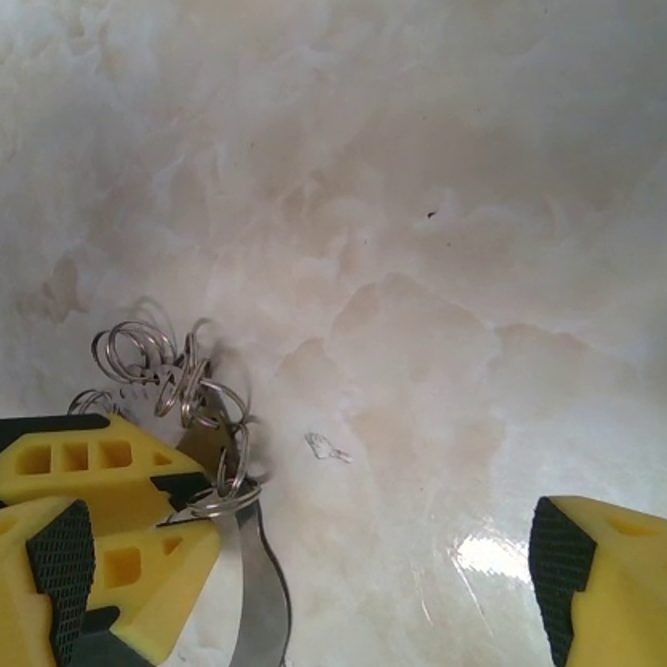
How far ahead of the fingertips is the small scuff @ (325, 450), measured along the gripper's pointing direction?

around 0.069m

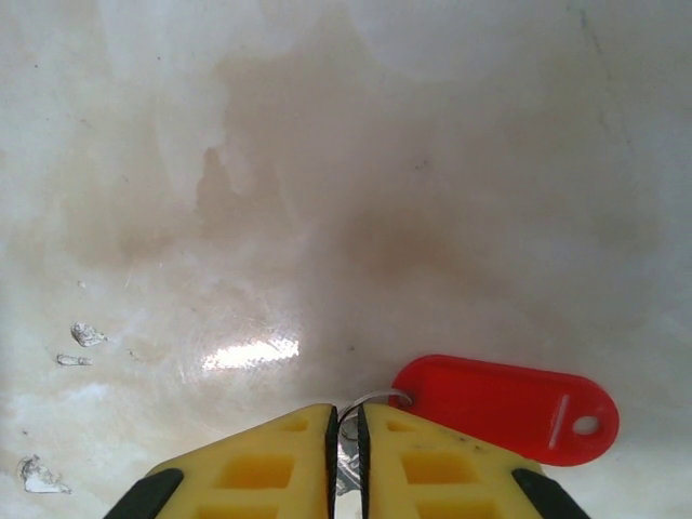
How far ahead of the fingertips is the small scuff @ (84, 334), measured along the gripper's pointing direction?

around 0.022m

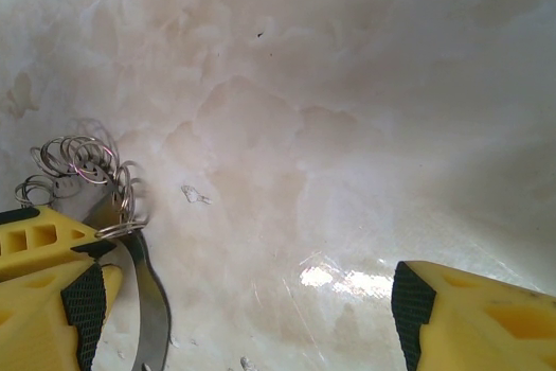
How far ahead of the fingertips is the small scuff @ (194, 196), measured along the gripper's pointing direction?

around 0.074m

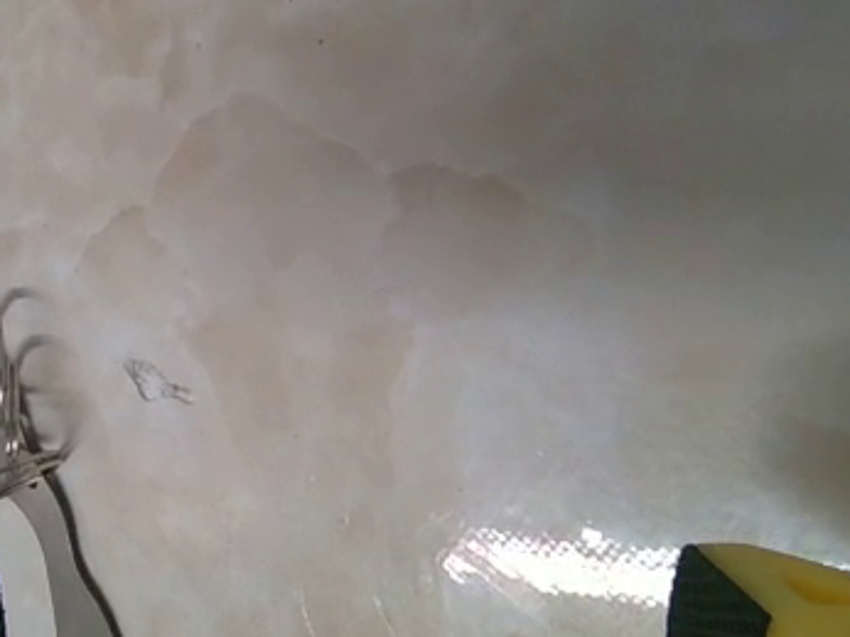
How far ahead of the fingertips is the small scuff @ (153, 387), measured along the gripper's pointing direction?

around 0.071m

